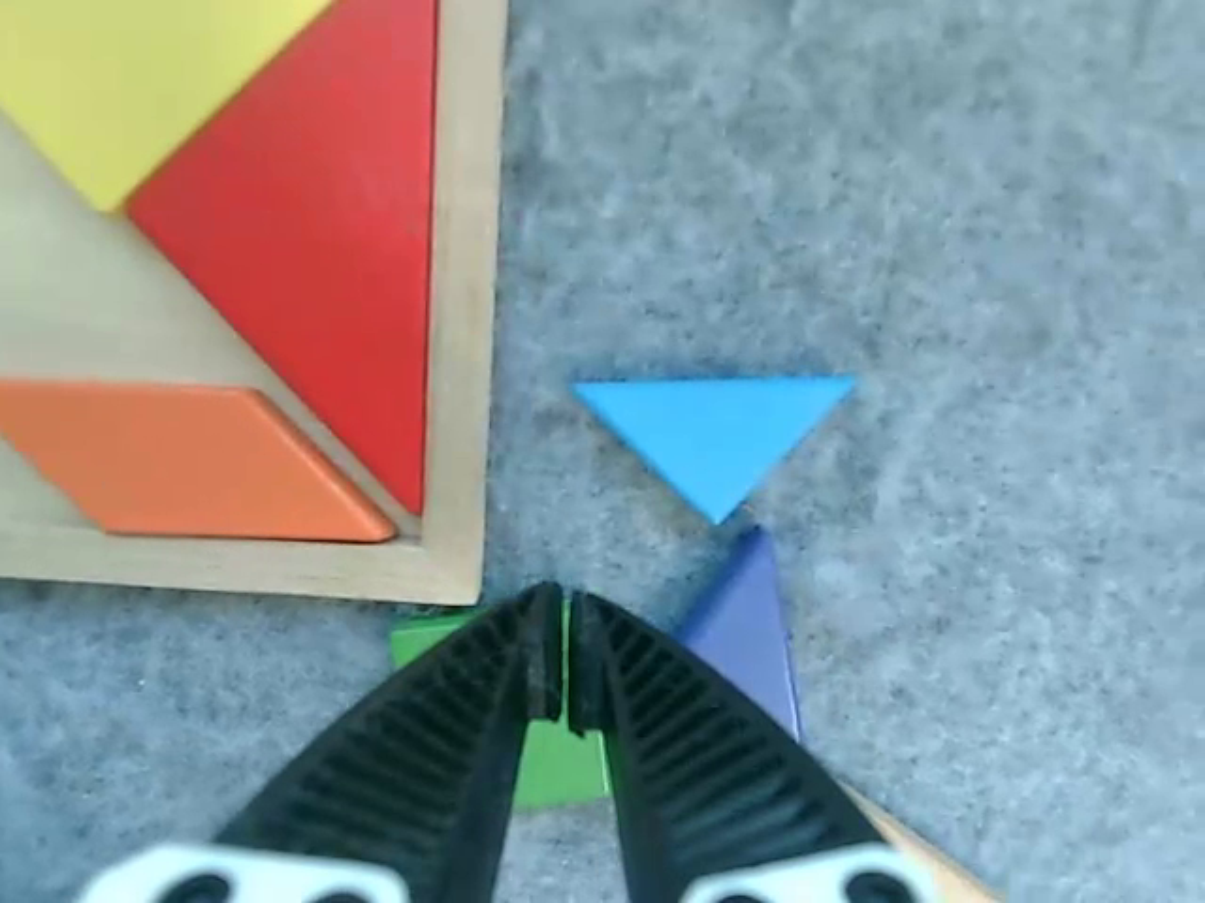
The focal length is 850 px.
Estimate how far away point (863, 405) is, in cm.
15.2
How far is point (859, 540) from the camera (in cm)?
15.5
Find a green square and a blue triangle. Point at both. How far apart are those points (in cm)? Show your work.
Green square: at (562, 766), depth ≈ 14.8 cm
Blue triangle: at (708, 433), depth ≈ 14.3 cm
Difference in the image plane ≈ 6.3 cm
Depth difference = 14.8 - 14.3 = 0.5 cm
Total distance = √(difference in the image plane² + depth difference²) = √(6.3² + 0.5²) = 6.3 cm
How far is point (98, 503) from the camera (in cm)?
14.1
